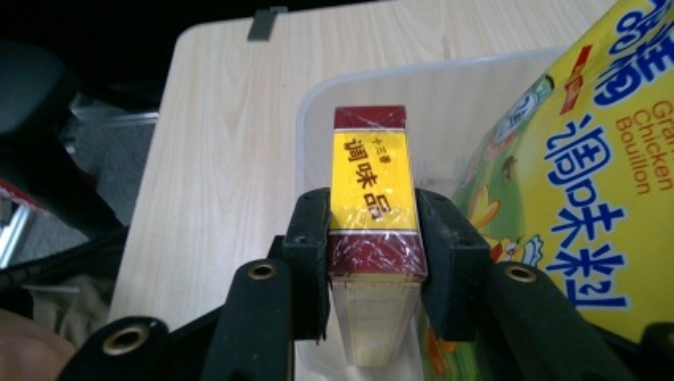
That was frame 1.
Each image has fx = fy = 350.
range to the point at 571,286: 9.4cm
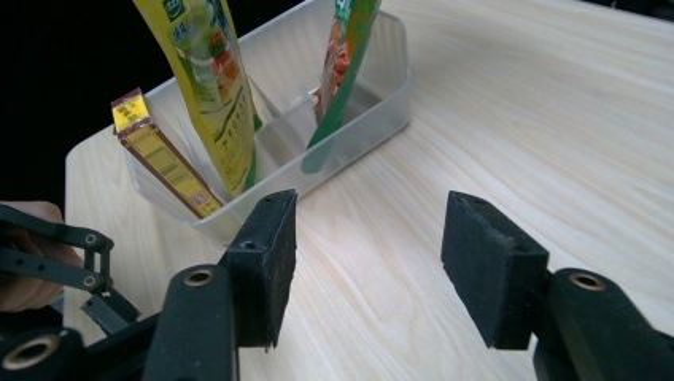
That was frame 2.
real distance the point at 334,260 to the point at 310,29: 24.1cm
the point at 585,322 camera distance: 5.6cm
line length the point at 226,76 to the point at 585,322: 26.0cm
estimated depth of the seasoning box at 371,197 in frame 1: 9.0cm
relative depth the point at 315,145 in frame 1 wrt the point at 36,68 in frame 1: -9.0cm
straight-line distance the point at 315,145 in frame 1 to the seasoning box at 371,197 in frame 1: 8.3cm
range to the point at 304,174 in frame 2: 28.5cm
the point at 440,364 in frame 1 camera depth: 13.7cm
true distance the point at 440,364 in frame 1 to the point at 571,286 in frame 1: 6.4cm
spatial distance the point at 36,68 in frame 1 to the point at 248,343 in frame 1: 31.5cm
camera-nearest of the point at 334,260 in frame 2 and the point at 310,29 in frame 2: The point at 334,260 in frame 2
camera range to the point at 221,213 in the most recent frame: 25.9cm
